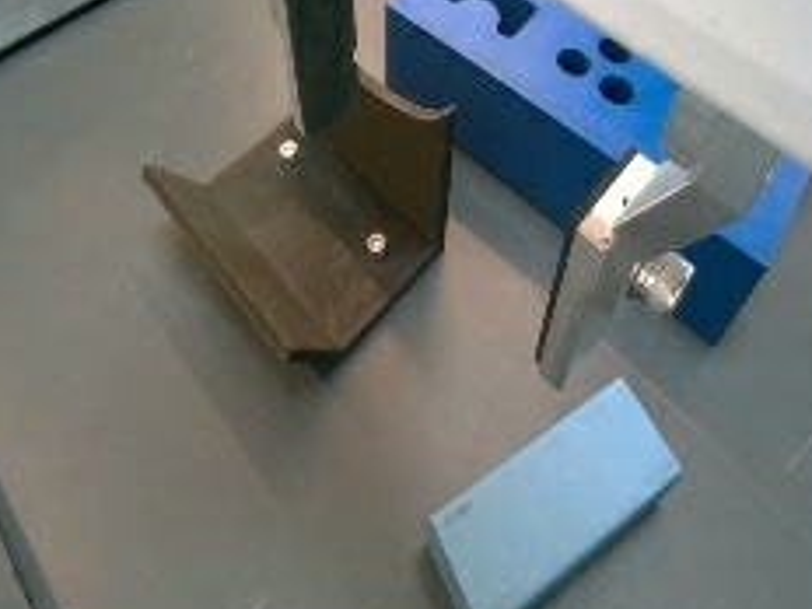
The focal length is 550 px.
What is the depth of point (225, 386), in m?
0.27
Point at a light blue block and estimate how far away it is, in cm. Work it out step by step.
Pixel: (505, 544)
Edge pixels: (449, 588), (658, 436)
Size in the image = sqrt((658 - 449)^2 + (588 - 436)^2) = 258 px
Real size: about 10.1 cm
Depth = focal length * real size / size in the image = 550 * 10.1 / 258 = 21.5 cm
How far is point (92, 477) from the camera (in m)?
0.25
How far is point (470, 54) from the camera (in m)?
0.30
